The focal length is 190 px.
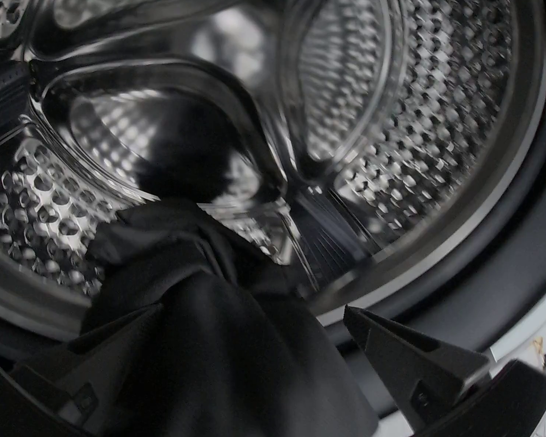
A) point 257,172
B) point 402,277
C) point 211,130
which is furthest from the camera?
point 257,172

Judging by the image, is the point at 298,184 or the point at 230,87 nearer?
the point at 230,87

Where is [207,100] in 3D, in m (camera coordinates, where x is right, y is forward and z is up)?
(-0.067, 0.176, 0.127)

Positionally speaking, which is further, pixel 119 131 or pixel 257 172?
pixel 257 172

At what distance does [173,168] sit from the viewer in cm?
23.3

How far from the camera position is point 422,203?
0.20 meters

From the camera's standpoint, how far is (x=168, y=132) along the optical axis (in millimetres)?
195

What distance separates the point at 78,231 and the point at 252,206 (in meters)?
0.24

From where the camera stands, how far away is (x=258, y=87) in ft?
0.60

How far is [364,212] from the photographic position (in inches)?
10.44

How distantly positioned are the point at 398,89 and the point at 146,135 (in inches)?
13.64

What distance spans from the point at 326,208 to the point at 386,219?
83 mm

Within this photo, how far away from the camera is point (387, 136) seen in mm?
249

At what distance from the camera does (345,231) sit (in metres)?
0.22

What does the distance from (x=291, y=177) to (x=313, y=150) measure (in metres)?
0.05

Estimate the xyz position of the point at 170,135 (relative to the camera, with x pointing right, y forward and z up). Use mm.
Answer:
(-121, 198, 101)

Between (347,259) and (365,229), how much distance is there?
70 mm

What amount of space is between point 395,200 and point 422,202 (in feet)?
0.12

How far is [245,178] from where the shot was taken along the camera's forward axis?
27.9 centimetres

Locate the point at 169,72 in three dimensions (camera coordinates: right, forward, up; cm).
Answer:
(-9.9, 14.3, 14.7)

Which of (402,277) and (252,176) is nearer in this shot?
(402,277)

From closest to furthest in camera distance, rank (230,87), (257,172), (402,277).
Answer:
(402,277), (230,87), (257,172)

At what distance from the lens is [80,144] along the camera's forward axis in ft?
0.50
